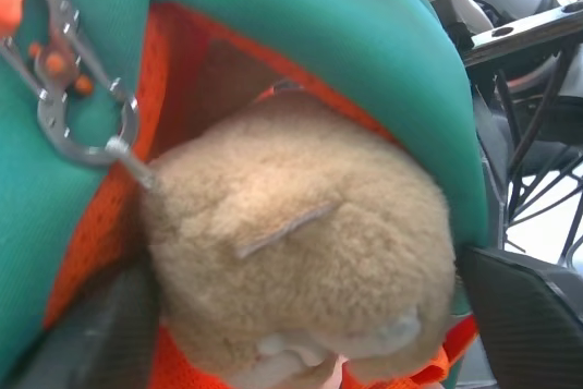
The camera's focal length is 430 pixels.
how wide the beige plush charm at pixel (295, 260) is? Answer: about 55 millimetres
